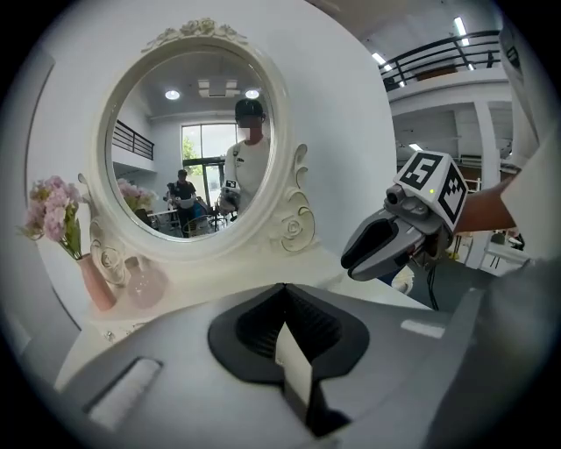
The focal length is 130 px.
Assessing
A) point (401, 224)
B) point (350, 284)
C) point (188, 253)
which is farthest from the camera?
point (350, 284)

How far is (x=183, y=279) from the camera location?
277mm

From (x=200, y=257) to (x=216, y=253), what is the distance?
0.127ft

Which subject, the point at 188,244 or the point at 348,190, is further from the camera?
the point at 348,190

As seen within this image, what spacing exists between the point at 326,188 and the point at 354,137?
10.33 inches

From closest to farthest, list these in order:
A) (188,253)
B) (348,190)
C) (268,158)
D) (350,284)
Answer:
(188,253) < (268,158) < (350,284) < (348,190)

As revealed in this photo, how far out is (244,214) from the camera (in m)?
0.31

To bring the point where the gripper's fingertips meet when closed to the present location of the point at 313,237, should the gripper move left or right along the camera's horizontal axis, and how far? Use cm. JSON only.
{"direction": "right", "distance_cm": 8.7}

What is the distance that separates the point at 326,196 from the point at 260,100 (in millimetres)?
349

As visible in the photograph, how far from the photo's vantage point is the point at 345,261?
0.610 feet

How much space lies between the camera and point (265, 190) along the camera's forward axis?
30.9 centimetres

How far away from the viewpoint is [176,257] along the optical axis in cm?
25.2

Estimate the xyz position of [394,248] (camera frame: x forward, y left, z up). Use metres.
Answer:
(0.128, -0.133, -0.032)

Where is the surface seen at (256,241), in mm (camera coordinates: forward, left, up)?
(337, 69, -52)

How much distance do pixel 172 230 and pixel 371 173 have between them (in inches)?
30.45

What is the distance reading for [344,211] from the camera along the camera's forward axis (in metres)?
0.49

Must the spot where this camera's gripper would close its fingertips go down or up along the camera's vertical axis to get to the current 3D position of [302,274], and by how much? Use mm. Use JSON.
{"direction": "down", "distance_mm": 77}

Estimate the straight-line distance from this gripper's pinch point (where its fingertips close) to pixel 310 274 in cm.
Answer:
22.1

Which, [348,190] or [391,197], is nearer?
[391,197]

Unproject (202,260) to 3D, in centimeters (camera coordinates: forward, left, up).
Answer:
(27.9, 18.9, -9.1)

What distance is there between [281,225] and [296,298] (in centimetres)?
26.3

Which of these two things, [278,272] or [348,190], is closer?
[278,272]

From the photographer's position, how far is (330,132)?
0.38 metres

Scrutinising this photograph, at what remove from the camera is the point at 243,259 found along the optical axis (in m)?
0.33

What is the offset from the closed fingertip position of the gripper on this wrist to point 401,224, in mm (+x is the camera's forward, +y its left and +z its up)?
(31, -150, 49)

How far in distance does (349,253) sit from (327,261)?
185 millimetres

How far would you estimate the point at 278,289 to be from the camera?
9.4 centimetres
